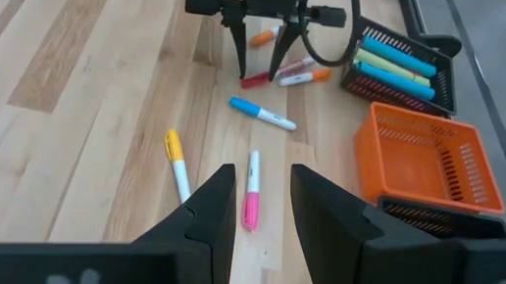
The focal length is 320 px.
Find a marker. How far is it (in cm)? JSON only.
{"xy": [238, 103], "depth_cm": 38.4}
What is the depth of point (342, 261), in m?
0.066
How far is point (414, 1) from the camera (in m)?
0.584
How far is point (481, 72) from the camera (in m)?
1.995
